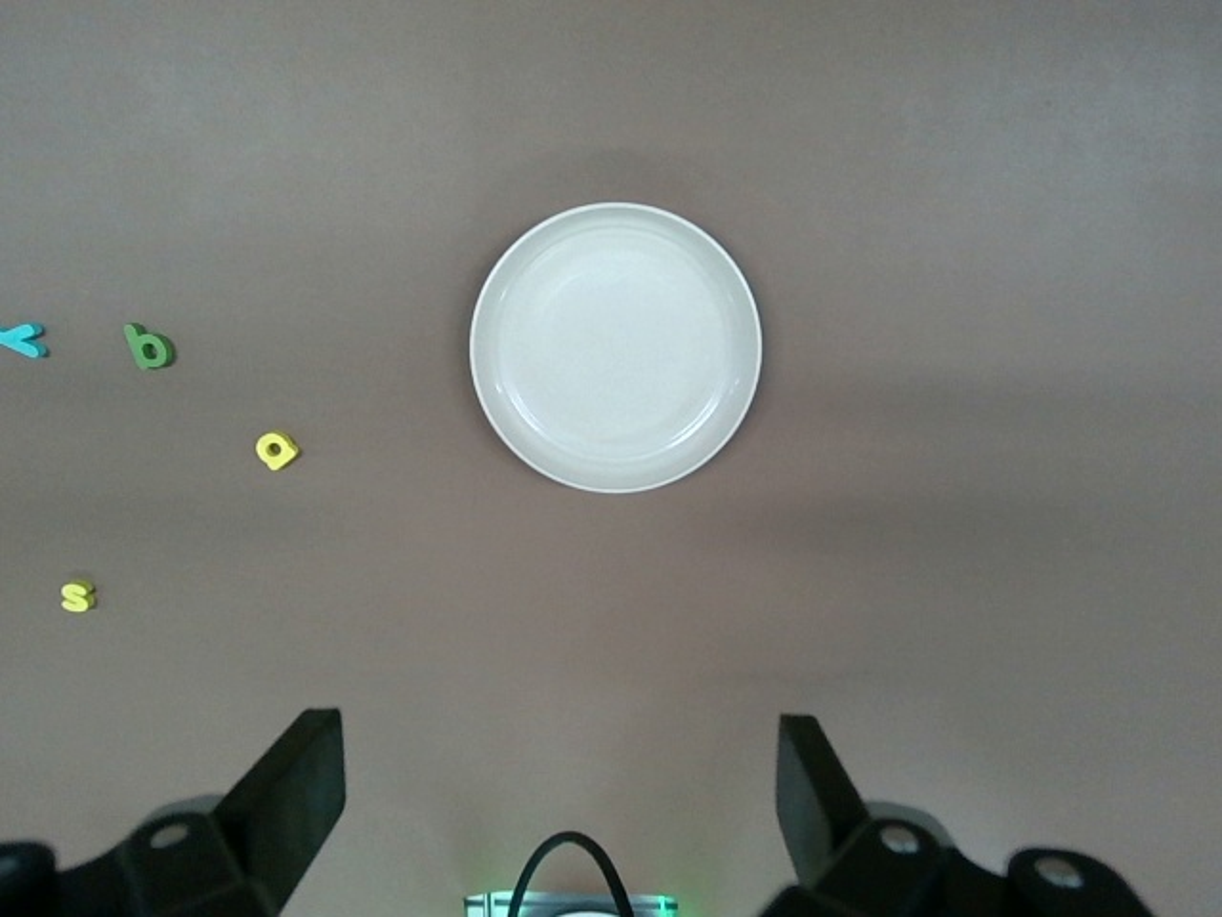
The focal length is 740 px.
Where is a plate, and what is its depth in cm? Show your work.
Location: (617, 348)
Opposite edges: (470, 347), (760, 347)
Size in the image = 760 − 470 = 290 px
Actual size ≈ 19.8 cm
Depth = focal length × actual size ÷ size in the image = 740 × 19.8 ÷ 290 = 50.5 cm
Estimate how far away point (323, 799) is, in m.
0.14
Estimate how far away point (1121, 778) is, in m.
0.64
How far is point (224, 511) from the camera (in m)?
0.56
